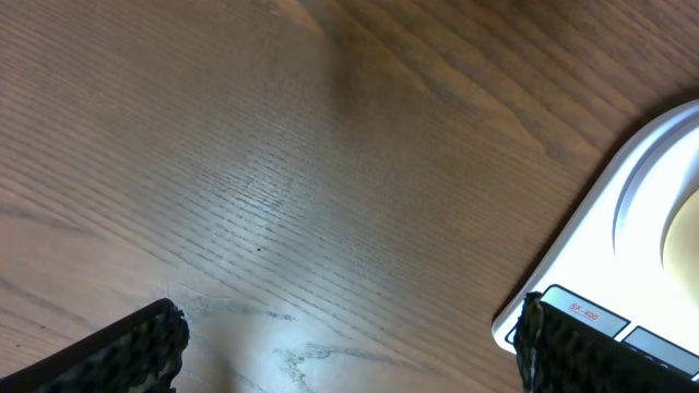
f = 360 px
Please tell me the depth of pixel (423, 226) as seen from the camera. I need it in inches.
I'd estimate 9.5 in.
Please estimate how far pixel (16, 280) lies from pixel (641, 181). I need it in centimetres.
Somewhere around 40.7 cm.
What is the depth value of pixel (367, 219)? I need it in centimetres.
I'd estimate 23.8 cm.
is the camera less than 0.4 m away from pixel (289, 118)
Yep
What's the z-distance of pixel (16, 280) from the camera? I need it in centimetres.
The camera is 24.2 cm from pixel (16, 280).
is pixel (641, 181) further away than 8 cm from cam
Yep
